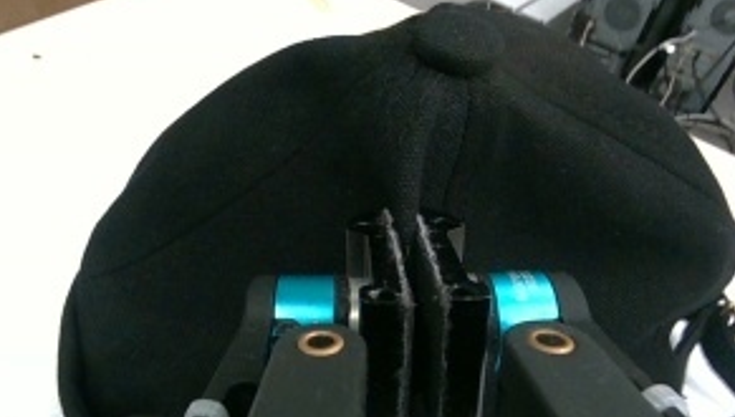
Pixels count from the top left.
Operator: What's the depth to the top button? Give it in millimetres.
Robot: 136 millimetres
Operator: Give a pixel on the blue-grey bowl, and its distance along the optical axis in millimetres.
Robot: blue-grey bowl not visible
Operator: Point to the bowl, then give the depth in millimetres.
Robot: not visible
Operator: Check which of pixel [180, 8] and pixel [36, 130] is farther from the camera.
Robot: pixel [180, 8]
